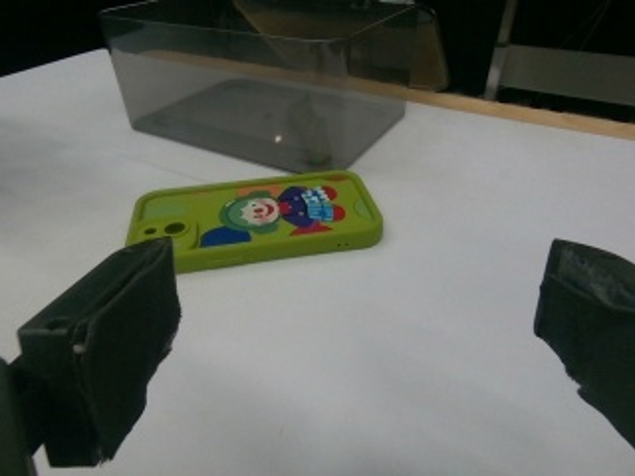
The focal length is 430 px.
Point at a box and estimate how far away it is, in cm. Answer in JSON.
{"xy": [262, 80], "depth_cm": 29.4}
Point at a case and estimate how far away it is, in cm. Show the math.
Pixel: (233, 223)
Endpoints: (127, 237), (374, 203)
Size in pixels = sqrt((374 - 127)^2 + (237 - 203)^2) = 249 px
Physical size ≈ 14.9 cm
Depth = focal length * physical size / size in pixels = 430 * 14.9 / 249 = 25.7 cm
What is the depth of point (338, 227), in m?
0.255
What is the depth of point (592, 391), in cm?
7.8
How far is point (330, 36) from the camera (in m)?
0.437
